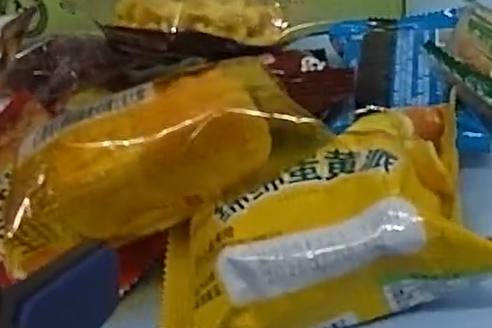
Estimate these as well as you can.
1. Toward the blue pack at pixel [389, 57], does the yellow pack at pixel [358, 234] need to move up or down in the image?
Up.
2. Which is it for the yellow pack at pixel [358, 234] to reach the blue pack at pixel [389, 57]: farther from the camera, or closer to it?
Farther.
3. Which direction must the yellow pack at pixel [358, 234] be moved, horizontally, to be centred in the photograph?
Left.
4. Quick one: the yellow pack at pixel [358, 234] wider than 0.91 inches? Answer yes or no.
Yes.
